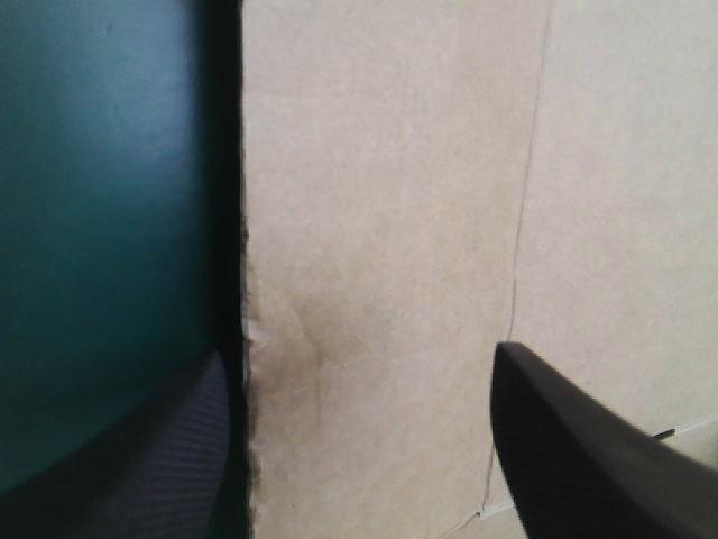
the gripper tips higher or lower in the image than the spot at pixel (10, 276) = lower
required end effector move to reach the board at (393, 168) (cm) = right by 0.9, then up by 3.8, then forward by 4.2
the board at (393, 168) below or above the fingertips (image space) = above
